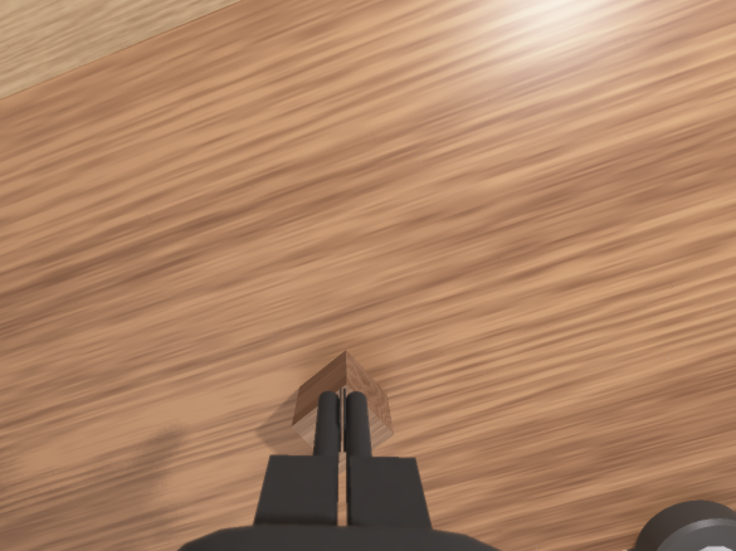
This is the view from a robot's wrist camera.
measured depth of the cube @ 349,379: 266 mm
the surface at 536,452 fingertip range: 262 mm
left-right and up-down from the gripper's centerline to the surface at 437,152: right: 64 mm, up: 86 mm
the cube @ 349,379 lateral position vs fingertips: right: 4 mm
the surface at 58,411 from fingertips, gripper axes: left: 230 mm, down: 118 mm, forward: 154 mm
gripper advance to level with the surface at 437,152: 157 mm
